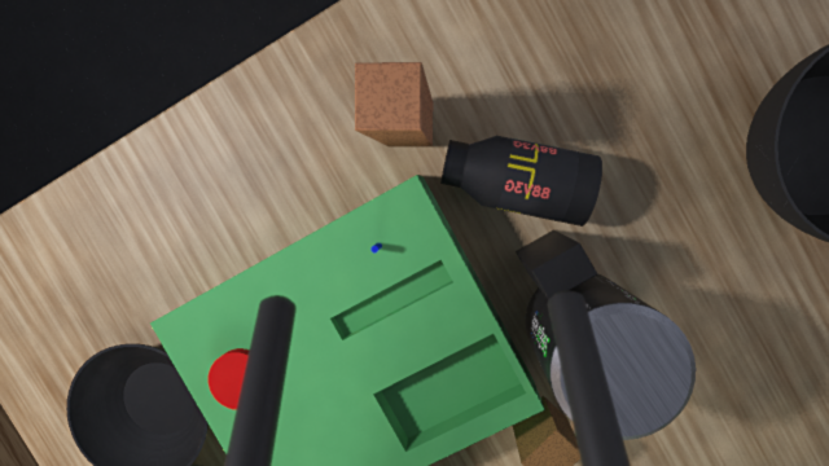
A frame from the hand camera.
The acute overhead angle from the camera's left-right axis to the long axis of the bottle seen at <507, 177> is 12°.
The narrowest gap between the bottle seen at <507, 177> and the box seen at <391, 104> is 1 cm.
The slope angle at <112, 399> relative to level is 44°.
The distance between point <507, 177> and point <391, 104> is 11 cm.
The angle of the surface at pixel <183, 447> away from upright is 41°.
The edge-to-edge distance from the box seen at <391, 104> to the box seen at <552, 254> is 10 cm.
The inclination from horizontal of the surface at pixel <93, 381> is 53°.
